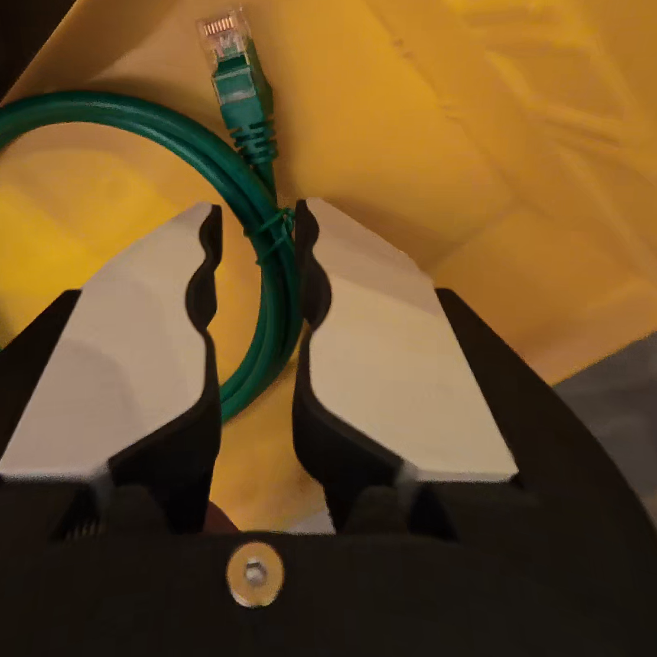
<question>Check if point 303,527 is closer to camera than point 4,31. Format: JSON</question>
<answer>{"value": false}</answer>
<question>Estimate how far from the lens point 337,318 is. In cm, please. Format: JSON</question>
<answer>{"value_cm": 8.9}</answer>
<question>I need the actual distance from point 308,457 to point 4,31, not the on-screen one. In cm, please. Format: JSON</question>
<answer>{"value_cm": 11.5}</answer>
